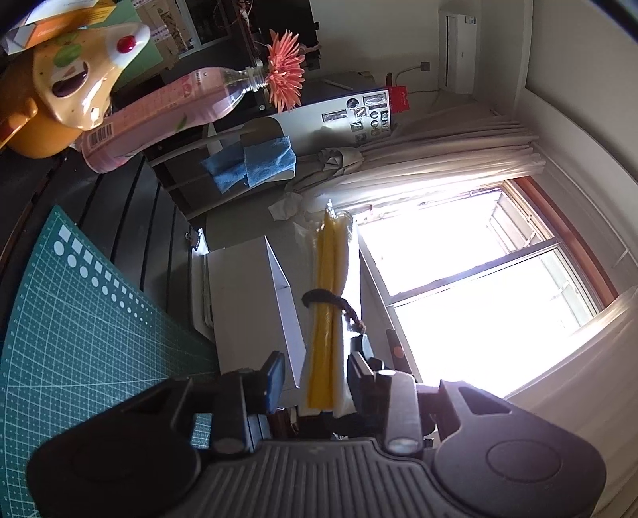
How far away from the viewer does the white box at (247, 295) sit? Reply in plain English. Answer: Judging by eye, the white box at (247, 295) is 486mm from the camera.
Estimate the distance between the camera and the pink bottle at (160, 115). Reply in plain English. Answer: From the viewpoint of this photo, the pink bottle at (160, 115) is 224mm away.
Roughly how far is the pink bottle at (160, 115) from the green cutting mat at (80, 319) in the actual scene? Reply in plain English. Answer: A string stretched from the pink bottle at (160, 115) to the green cutting mat at (80, 319) would measure 204mm.
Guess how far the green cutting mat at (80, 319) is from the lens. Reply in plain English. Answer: The estimated depth of the green cutting mat at (80, 319) from the camera is 190mm.
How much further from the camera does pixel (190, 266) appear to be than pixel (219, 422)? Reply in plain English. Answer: The range offset of pixel (190, 266) beyond pixel (219, 422) is 408mm.
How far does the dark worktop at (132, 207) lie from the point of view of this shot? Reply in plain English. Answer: The camera's distance to the dark worktop at (132, 207) comes out to 323mm.
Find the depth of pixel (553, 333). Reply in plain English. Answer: The camera is separated from pixel (553, 333) by 1292mm.
